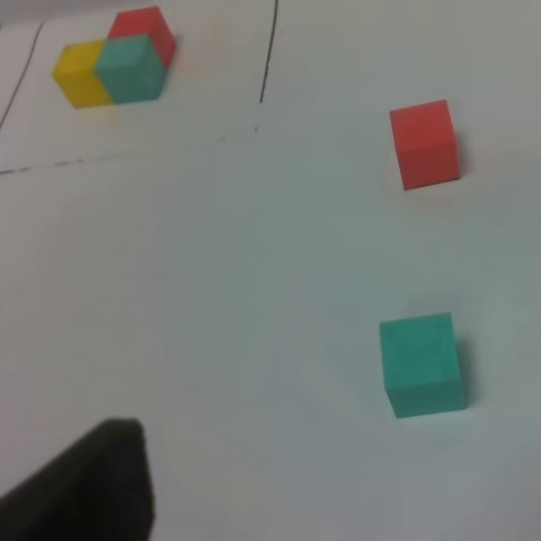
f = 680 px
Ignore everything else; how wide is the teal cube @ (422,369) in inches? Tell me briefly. 1.5in, roughly.
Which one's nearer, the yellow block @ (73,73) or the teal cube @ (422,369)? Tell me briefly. The nearer one is the teal cube.
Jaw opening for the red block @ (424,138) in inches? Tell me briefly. The red block @ (424,138): about 1.6in.
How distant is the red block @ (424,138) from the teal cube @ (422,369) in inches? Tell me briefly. It's about 6.8in.
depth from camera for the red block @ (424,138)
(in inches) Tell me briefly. Looks like 17.7in.
